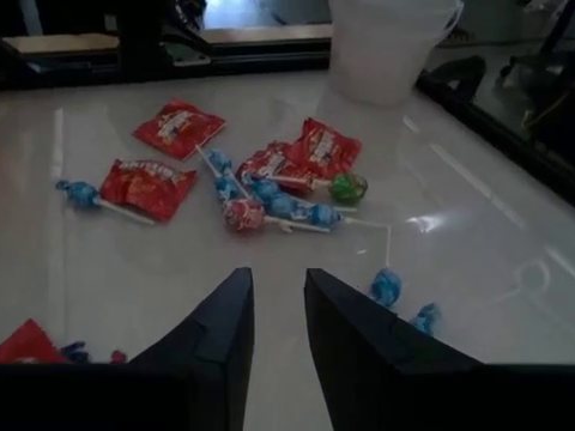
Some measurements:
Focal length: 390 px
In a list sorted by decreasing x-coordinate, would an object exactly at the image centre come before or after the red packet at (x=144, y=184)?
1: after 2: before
2
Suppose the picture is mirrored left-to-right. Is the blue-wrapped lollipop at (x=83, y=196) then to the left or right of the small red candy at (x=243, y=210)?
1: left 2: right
2
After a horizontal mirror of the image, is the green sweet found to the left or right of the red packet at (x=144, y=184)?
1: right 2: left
2
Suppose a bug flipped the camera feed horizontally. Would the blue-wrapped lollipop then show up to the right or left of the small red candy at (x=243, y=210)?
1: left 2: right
2
